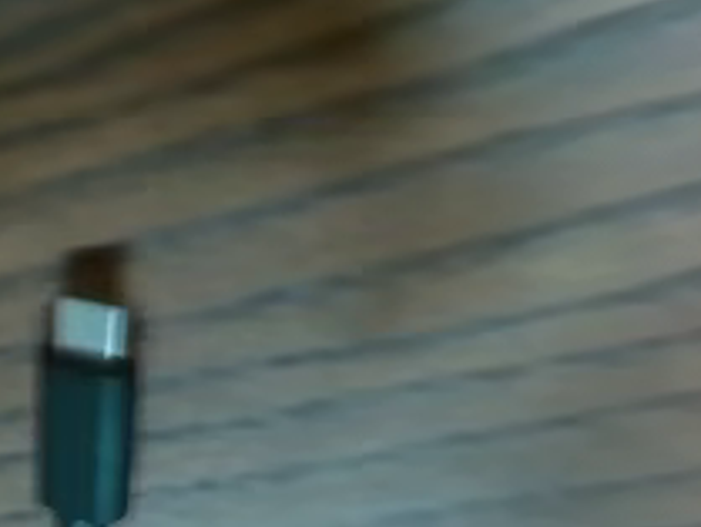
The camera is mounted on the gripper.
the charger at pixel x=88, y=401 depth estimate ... 12.6 cm
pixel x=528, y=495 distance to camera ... 13.5 cm
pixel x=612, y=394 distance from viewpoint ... 13.2 cm
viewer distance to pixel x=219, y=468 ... 13.2 cm
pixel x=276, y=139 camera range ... 12.1 cm
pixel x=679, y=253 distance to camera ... 12.8 cm
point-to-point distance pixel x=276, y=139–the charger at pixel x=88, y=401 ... 3.8 cm
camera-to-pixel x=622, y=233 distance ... 12.6 cm
